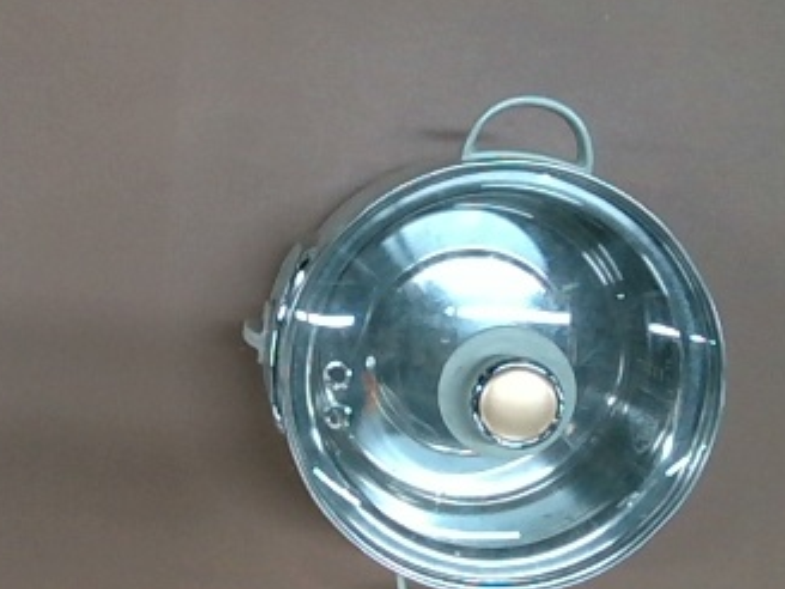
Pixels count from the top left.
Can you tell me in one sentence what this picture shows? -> A shiny metal pot with a clear lid and a pale grey-green loop handle is seen from above on a plain brown surface.
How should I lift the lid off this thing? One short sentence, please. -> Grip the round knob on top of the lid and lift it gently straight up.
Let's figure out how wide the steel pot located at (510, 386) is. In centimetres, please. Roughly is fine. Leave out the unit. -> 24
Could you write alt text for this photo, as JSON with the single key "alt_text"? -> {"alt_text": "Top-down view of a shiny metal pot with a see-through lid and round knob, resting on a plain brown surface"}
